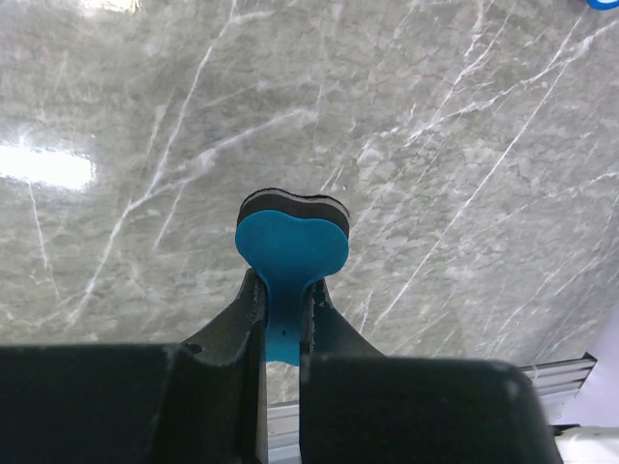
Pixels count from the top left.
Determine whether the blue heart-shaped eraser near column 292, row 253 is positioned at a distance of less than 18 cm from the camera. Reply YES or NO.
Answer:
YES
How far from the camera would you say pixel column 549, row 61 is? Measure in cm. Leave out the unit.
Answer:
35.9
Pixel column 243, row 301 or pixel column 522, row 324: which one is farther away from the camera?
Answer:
pixel column 522, row 324
